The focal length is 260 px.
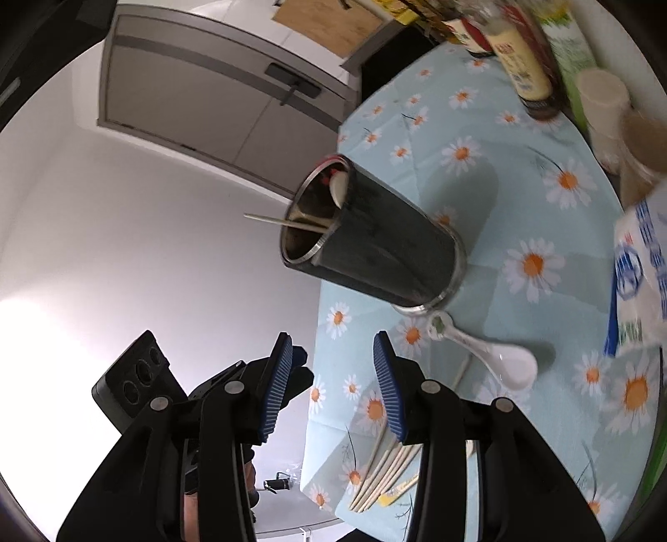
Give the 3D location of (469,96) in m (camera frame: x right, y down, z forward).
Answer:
(0.220, -0.286, 0.288)

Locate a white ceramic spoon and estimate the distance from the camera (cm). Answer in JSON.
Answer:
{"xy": [500, 362], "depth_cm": 18.4}

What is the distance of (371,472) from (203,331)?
128.5 cm

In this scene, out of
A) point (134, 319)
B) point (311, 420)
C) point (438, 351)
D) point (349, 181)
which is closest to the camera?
point (349, 181)

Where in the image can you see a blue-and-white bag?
(642, 267)

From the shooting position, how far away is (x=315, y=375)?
1.329 ft

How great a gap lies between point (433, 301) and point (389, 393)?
0.639 feet

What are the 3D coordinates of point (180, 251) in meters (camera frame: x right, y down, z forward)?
(-0.867, -0.146, 1.291)

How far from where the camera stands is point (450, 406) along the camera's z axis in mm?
66

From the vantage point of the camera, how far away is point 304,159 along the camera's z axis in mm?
1433

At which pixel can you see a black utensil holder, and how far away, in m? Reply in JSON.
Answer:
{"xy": [375, 233], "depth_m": 0.188}

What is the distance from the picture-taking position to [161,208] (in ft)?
4.107

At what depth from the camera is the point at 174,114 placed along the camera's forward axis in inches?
41.21

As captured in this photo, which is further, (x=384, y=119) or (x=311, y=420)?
(x=384, y=119)

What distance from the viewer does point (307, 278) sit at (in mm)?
1792

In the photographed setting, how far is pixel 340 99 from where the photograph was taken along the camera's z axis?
1.018 metres

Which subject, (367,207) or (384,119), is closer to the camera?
(367,207)

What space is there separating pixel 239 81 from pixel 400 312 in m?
1.280

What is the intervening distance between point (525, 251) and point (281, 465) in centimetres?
164.6

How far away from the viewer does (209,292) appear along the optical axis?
135.4 cm
